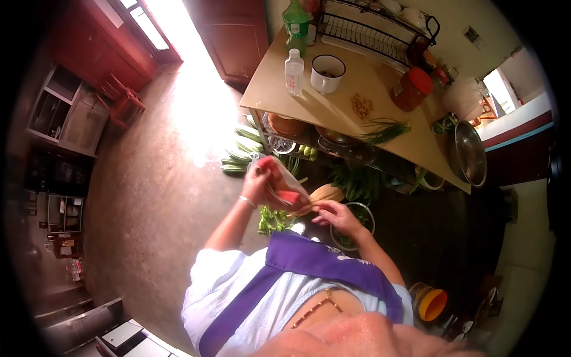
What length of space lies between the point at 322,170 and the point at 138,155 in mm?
1910

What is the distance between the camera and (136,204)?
56.28 inches

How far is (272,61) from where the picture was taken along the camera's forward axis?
0.678 meters

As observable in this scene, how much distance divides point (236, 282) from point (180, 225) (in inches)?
58.18

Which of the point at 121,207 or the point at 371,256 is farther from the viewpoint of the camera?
the point at 121,207

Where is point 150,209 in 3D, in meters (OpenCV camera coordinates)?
(-1.294, 0.201, 1.439)

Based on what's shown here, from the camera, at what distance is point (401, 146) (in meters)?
0.633

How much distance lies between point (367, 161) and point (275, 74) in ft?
2.200

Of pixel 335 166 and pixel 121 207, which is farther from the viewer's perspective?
pixel 121 207

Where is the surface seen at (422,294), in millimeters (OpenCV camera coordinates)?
(1308, 986, 1119)

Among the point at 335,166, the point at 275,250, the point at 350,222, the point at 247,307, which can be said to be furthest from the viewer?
the point at 335,166

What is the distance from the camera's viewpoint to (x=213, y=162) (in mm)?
1463

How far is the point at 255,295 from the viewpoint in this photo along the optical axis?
0.214m

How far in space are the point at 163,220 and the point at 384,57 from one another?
6.749 feet

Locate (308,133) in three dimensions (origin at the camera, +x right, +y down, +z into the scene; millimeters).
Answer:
(150, -320, 1019)

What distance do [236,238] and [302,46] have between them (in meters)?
0.800

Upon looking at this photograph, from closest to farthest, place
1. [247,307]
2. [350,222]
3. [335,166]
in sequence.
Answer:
[247,307] → [350,222] → [335,166]

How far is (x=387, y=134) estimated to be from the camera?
642 mm

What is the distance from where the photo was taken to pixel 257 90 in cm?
67.2

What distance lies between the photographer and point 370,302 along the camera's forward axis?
209mm

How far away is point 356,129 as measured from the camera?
641mm

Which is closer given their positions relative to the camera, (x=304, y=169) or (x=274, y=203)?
(x=274, y=203)

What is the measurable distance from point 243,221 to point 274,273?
247 mm
